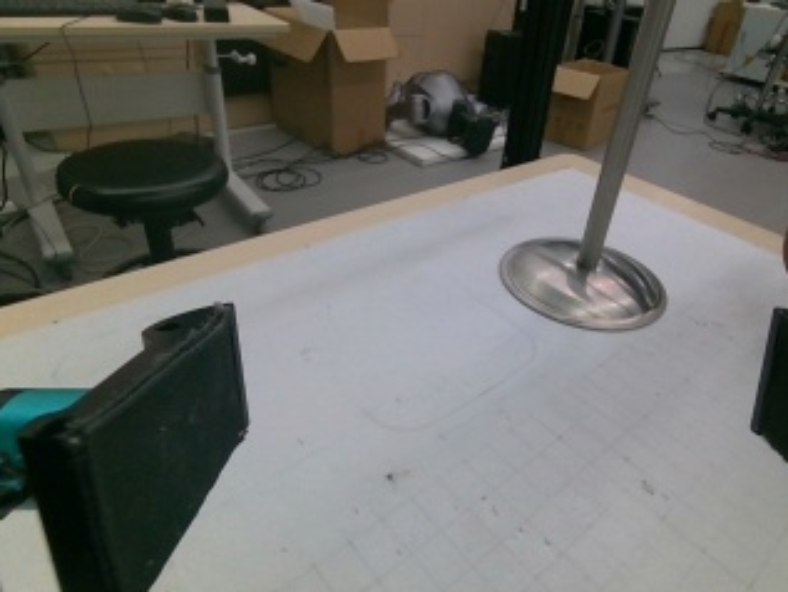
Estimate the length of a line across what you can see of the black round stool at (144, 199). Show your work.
Physical span ≈ 25.0 cm
Endpoints: (98, 213), (227, 176)
Span in the image = sqrt((227 - 98)^2 + (213 - 176)^2) = 134 px
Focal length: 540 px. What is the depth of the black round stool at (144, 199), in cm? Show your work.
Depth = focal length * physical span / span in the image = 540 * 25.0 / 134 = 100.7 cm
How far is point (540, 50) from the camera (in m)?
1.48
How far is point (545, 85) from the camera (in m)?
1.53
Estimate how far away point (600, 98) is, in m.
2.72
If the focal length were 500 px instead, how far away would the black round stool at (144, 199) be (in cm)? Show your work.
Depth = focal length * physical span / span in the image = 500 * 25.0 / 134 = 93.3 cm
